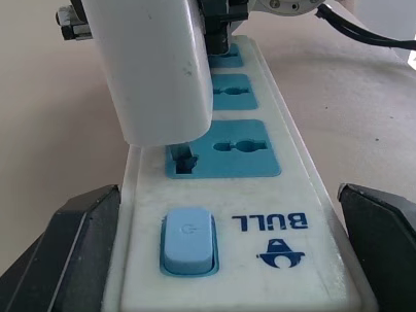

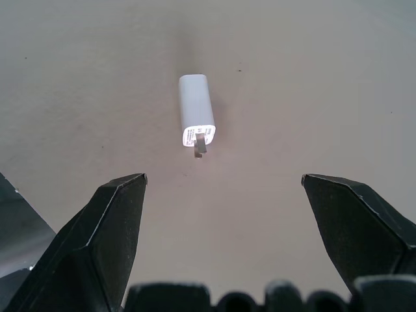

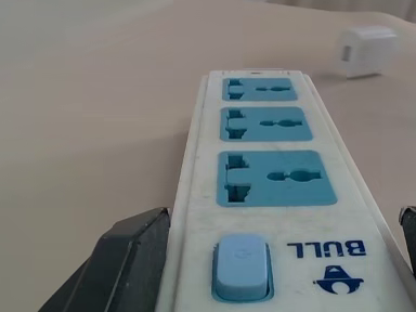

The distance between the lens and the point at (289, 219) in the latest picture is 11.1 cm.
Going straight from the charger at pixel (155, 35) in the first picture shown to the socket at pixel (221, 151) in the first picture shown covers 5.2 cm.
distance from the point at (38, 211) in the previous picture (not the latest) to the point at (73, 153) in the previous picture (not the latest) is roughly 5.1 cm
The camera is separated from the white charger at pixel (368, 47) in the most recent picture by 33.6 cm.
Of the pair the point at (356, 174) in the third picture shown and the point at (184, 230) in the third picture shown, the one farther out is the point at (356, 174) in the third picture shown.
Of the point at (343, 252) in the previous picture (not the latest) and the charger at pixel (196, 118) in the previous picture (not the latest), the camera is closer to the point at (343, 252) in the previous picture (not the latest).
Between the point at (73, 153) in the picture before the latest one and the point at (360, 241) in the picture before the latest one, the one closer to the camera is the point at (360, 241) in the picture before the latest one.
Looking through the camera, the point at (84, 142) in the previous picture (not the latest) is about 21.5 cm away.
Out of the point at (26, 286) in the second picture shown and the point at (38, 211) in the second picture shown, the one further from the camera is the point at (38, 211) in the second picture shown.
